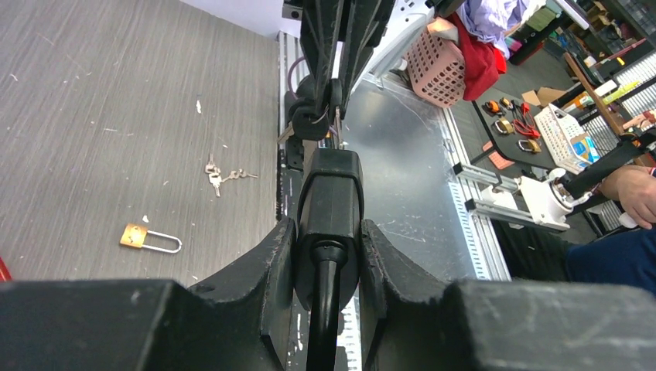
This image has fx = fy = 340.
From the viewpoint of this shot, is the surface at (308,278) under 210 mm away?
A) Yes
B) No
A)
Along the viewing direction, how far away is the surface at (118,72)?
A) 1525 mm
B) 916 mm
C) 550 mm
C)
What's the range from the camera to the surface at (551,117)?
A) 1413 mm
B) 415 mm
C) 2610 mm
D) 765 mm
A)
For this image, determine the depth of the surface at (521,62).
A) 4144 mm
B) 679 mm
C) 1241 mm
D) 2268 mm
A)
Which sits in front relative to the camera, the surface at (505,154) or the surface at (327,205)?
A) the surface at (327,205)
B) the surface at (505,154)
A)
How far does the surface at (372,165) lie from the point of view of this shot?
A) 751 mm
B) 371 mm
C) 1521 mm
A)
Not the pixel distance, the real one: how far is the surface at (505,154) from the surface at (551,117)?
A) 460 mm
B) 236 mm
C) 62 mm
D) 121 mm
A)
